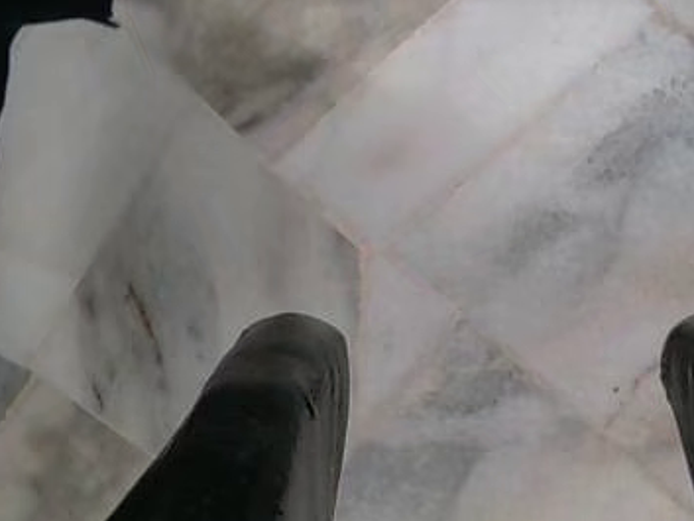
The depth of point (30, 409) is 34 inches.
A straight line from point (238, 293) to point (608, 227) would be 13 inches long.
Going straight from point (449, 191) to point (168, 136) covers 11 inches.
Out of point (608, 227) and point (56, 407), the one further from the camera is point (56, 407).
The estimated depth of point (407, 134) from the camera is 26 inches.
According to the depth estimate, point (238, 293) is 29 inches from the camera.
